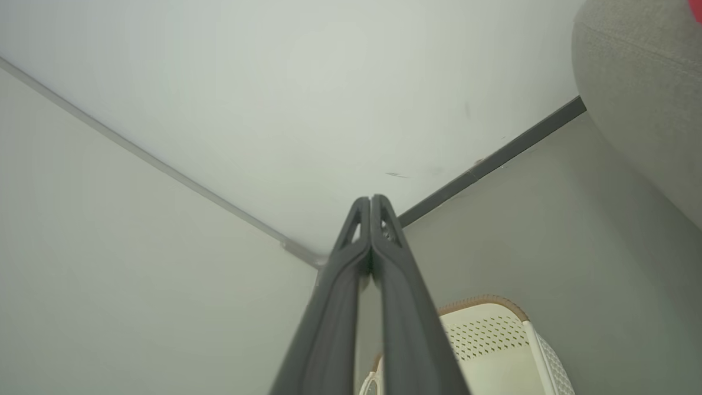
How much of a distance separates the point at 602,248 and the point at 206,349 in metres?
0.899

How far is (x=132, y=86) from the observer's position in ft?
2.528

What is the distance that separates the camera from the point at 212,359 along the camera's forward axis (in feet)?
2.429

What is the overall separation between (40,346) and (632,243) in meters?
1.102

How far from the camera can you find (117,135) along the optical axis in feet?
2.867

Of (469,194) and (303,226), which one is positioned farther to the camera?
(303,226)

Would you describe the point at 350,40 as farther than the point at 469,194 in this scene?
No

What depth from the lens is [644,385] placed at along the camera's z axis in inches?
14.28

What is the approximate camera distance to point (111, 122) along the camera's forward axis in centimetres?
85.0

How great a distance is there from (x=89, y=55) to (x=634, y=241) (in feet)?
4.096

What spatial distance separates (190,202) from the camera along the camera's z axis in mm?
941

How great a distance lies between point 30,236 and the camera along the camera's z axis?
2.043 ft

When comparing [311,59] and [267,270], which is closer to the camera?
[311,59]

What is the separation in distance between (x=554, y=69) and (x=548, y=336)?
0.563 meters

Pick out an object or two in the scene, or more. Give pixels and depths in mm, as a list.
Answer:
- basket [498,344]: 493 mm
- seat [657,102]: 248 mm

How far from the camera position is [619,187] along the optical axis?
1.721 ft

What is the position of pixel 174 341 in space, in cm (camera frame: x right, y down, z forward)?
(-43.0, 35.0, 70.7)

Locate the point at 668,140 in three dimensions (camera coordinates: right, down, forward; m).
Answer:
(0.295, -0.053, 0.253)
